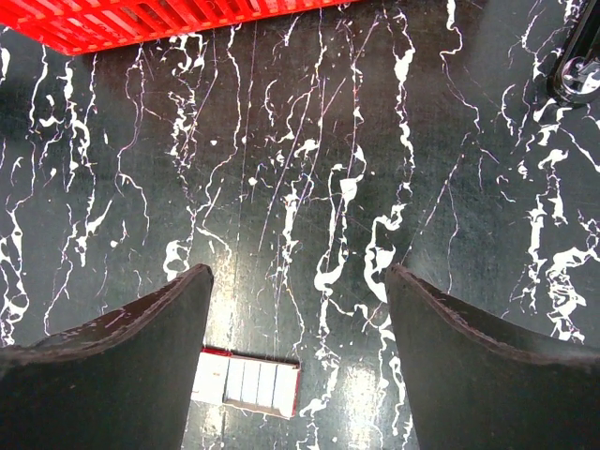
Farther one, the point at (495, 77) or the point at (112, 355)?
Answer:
The point at (495, 77)
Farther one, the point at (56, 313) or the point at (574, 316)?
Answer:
The point at (56, 313)
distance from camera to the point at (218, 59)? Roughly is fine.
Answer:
32cm
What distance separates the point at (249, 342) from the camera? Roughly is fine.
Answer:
30cm
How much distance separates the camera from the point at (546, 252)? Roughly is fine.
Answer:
28cm
